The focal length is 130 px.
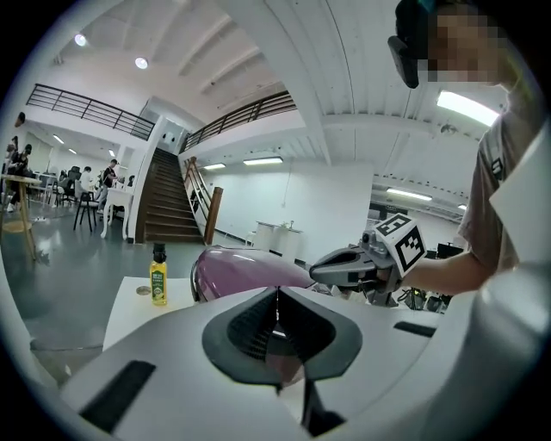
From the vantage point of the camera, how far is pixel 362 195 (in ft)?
7.906

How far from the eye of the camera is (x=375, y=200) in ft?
11.756

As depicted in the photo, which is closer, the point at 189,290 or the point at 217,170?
the point at 189,290

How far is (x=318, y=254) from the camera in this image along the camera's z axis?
108.10 inches

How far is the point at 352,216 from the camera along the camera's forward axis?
2485mm

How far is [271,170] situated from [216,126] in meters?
2.510

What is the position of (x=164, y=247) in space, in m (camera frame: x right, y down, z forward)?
(-0.327, 0.073, 0.313)

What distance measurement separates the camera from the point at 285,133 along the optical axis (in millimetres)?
2019

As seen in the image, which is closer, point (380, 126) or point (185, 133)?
point (380, 126)

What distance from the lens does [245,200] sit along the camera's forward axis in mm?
3888

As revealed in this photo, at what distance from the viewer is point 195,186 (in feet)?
11.239

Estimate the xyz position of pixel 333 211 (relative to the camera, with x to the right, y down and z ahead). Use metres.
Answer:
(1.275, -0.247, 2.674)

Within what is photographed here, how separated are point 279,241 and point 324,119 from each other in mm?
2585

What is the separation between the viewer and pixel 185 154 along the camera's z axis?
13.275 ft

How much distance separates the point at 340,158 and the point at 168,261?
378.6 cm

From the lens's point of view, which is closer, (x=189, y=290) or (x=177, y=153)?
(x=189, y=290)

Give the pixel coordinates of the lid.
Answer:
(250, 268)

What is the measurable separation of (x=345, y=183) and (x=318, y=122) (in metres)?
1.513
